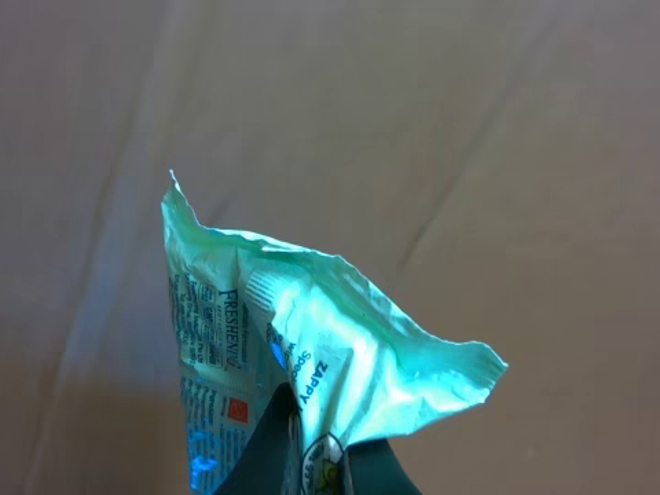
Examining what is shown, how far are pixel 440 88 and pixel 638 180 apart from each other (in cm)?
13.9

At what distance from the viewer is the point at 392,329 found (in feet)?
0.267

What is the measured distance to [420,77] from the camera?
0.195 m

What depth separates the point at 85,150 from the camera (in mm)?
177

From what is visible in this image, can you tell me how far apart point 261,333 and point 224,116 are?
0.126 meters

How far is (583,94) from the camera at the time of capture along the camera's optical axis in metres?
0.218

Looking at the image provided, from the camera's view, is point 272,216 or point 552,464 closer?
point 272,216

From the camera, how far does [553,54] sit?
0.206m

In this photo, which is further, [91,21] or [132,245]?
[132,245]

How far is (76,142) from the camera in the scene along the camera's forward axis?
0.175 m

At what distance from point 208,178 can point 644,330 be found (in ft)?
1.025

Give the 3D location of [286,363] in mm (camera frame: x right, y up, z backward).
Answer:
(-7, -20, -75)

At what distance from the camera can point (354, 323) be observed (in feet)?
0.260

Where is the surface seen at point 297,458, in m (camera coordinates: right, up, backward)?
(-0.006, -0.036, -0.076)

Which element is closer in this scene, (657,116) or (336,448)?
(336,448)

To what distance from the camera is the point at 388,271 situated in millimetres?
239

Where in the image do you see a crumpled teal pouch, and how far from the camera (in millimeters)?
(289,343), 76 millimeters

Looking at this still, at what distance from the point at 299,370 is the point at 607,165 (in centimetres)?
23.7

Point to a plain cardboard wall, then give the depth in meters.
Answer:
(550, 165), 0.232 meters
